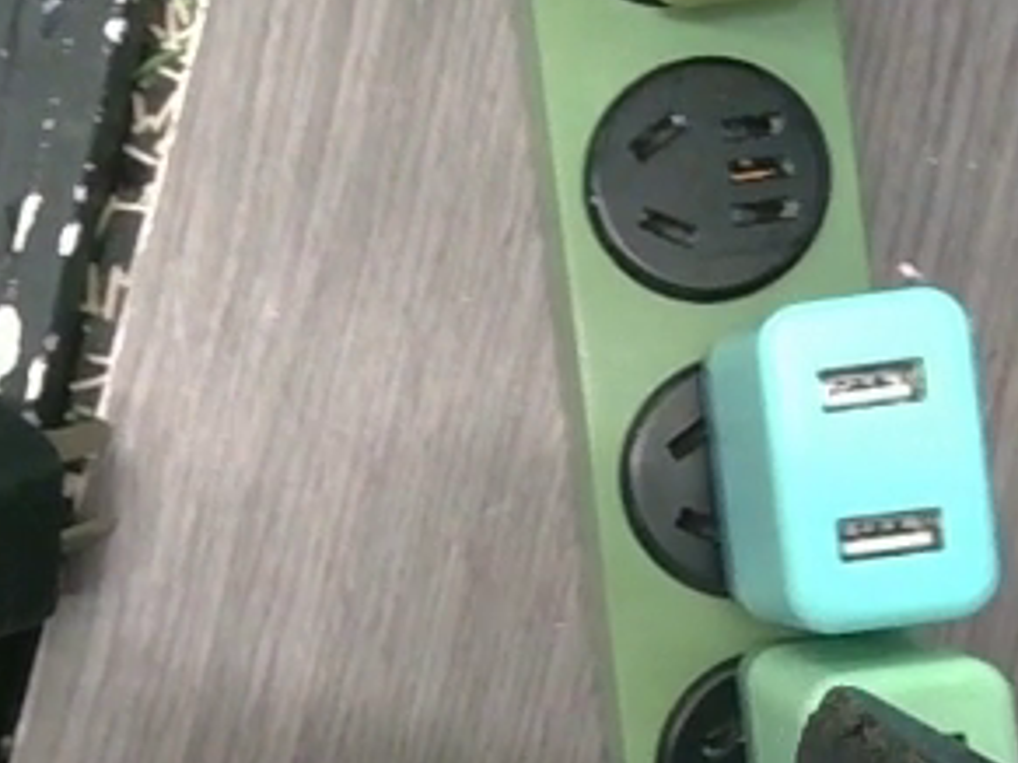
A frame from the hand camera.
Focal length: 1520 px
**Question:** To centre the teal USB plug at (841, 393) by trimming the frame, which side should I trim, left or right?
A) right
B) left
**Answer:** B)

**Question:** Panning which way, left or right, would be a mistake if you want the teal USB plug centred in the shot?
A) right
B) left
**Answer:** B)

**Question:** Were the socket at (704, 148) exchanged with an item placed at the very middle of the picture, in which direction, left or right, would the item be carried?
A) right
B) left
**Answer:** A)

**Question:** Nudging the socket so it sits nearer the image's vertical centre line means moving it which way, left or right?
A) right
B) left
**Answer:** B)

